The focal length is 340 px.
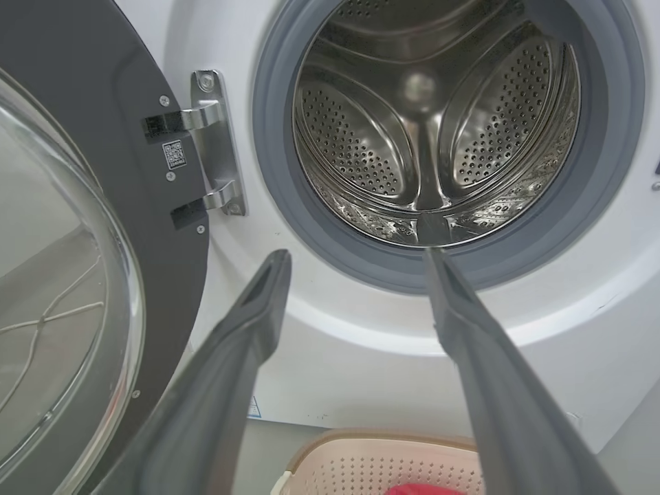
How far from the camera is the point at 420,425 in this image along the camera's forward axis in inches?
19.93

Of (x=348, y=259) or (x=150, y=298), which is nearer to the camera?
(x=150, y=298)

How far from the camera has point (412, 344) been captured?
42.5cm

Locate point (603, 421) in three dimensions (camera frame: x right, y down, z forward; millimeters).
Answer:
(381, 245, 435)

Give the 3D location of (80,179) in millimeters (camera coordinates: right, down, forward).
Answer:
(-118, -32, 170)

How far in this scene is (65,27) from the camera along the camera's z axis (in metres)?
0.204

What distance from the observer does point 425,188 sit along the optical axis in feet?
2.368

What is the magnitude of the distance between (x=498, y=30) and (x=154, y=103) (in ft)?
1.853

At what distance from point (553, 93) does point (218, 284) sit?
0.659 m

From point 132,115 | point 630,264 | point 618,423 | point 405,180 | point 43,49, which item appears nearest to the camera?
point 43,49

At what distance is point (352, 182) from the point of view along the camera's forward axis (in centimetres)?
74.9

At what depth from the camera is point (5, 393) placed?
24.8cm

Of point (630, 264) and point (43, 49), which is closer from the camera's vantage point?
point (43, 49)

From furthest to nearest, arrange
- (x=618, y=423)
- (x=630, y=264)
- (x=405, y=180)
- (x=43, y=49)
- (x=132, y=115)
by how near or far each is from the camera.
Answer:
(x=405, y=180)
(x=618, y=423)
(x=630, y=264)
(x=132, y=115)
(x=43, y=49)

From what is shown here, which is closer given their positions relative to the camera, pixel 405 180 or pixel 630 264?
pixel 630 264

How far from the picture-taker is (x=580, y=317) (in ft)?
1.132

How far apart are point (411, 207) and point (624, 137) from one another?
19.62 inches

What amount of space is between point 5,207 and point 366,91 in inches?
22.16

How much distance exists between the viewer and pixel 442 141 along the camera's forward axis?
0.660 m

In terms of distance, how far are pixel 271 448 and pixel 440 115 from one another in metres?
0.661

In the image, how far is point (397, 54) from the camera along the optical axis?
1.915ft

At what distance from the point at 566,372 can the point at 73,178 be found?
0.502m

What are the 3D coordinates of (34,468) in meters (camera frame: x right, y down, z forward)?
(-0.192, 0.144, 0.233)
